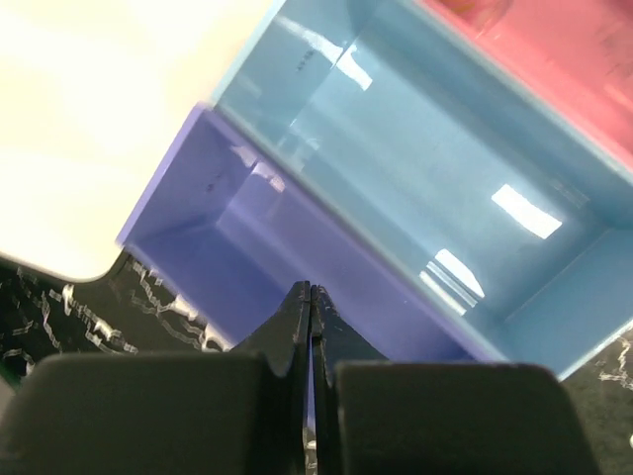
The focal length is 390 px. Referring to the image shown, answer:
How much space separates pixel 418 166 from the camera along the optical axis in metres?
0.202

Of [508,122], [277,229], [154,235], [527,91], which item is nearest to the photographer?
[527,91]

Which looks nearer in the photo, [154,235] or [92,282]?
[154,235]

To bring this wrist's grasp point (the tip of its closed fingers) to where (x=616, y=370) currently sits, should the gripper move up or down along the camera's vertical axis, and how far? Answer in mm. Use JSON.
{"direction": "down", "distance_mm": 46}

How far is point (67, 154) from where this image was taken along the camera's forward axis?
0.665 ft

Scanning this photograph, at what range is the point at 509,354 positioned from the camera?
170 millimetres

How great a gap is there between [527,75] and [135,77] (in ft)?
0.632

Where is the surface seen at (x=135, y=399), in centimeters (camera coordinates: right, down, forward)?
(-1.5, 1.3, 3.2)

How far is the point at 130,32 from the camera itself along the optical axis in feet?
0.595

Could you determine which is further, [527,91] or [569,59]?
[569,59]

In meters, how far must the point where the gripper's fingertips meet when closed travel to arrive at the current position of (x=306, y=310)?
0.038

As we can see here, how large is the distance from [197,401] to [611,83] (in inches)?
8.67

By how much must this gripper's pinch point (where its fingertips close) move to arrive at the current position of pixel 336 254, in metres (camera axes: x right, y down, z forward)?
(0.013, -0.011, 0.070)

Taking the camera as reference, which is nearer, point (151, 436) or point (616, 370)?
point (151, 436)

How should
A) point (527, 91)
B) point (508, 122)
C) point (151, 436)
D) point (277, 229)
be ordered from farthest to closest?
point (277, 229), point (508, 122), point (527, 91), point (151, 436)

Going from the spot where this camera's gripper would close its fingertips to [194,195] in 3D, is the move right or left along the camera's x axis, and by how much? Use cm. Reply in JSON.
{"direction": "left", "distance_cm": 6.0}

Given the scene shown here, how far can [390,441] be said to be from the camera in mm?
30

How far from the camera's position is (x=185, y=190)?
18.1 cm

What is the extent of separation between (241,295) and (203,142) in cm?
7.9

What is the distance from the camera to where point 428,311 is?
141 millimetres

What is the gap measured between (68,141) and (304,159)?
124 mm

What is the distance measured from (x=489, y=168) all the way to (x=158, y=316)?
0.738ft

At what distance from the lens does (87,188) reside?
0.214 m

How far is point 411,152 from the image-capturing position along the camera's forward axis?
20.2 centimetres

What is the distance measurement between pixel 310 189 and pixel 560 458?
0.129m

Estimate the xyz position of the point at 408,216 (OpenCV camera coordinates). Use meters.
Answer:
(0.049, -0.013, 0.206)

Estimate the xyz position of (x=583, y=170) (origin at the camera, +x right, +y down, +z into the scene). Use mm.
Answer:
(100, -27, 144)
